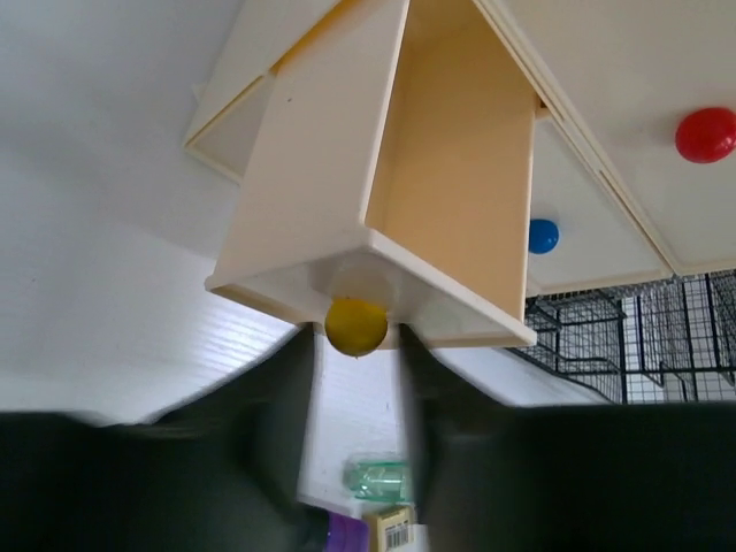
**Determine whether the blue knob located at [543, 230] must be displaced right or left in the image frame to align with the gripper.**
left

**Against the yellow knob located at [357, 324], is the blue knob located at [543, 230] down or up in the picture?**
up

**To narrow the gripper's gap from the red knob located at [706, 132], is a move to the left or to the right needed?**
right

